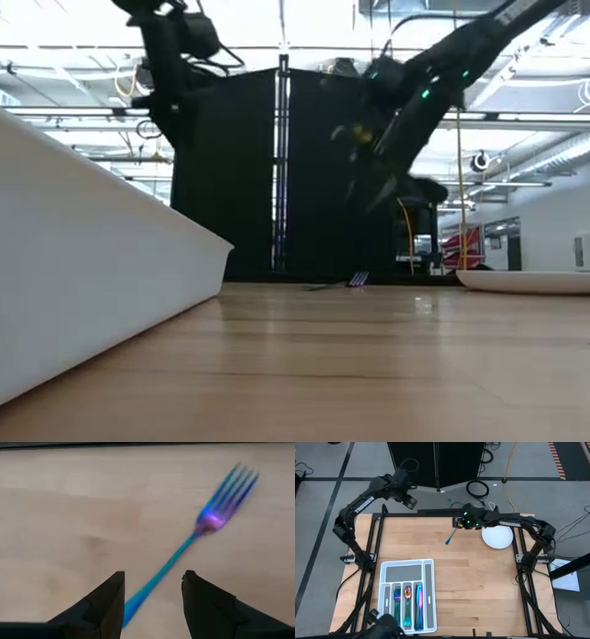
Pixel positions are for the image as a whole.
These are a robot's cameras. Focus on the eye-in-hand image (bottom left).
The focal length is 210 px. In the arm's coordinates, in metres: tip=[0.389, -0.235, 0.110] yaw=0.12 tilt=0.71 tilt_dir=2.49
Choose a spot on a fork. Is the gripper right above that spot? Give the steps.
Fork: at (210, 522)
Going straight down, the gripper lands at: (204, 572)
Error right in the image ~ 0.008 m
Error up in the image ~ 0.047 m
Image right, in the arm's axes = (cos(yaw), sin(yaw)) = (cos(0.12), sin(0.12)) = (0.993, 0.120)
Image up, in the arm's axes = (-sin(yaw), cos(yaw)) = (-0.120, 0.993)
Move = error right * image right + error up * image up = 0.008 * (0.993, 0.120) + 0.047 * (-0.120, 0.993) = (0.002, 0.048) m
New position = tip + move = (0.389, -0.235) + (0.002, 0.048) = (0.391, -0.187) m
Length of the move = sqrt(0.002**2 + 0.048**2) = 0.048 m
Lined up (within 0.02 m)? 0.048 >= 0.02, so no
